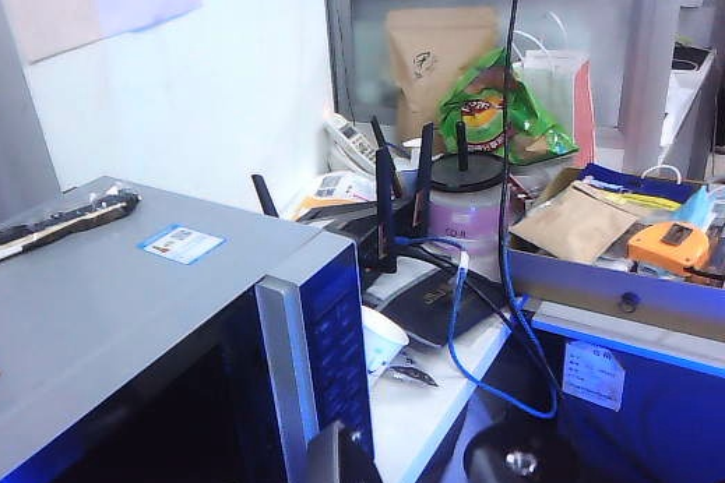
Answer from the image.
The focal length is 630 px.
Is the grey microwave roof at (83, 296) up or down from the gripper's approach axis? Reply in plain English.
To aim directly at the grey microwave roof at (83, 296), the end effector must shift, in its own frame, down.
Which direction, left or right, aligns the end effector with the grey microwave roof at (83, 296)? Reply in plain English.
To grasp the grey microwave roof at (83, 296), the jaws have to slide left.
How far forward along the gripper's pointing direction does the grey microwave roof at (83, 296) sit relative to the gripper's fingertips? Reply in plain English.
In the pointing direction, the distance still to close between the jaws and the grey microwave roof at (83, 296) is 311 millimetres.
